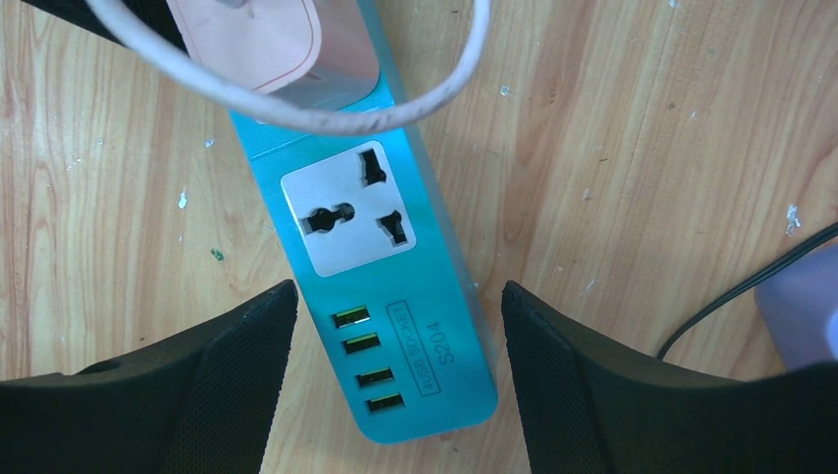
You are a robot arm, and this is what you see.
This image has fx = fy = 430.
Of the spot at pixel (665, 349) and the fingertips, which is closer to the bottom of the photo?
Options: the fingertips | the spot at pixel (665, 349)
the spot at pixel (665, 349)
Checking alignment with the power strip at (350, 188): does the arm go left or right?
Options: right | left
left
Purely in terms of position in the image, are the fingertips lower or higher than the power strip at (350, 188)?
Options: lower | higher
lower
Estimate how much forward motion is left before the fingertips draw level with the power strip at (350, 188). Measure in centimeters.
0.9 cm
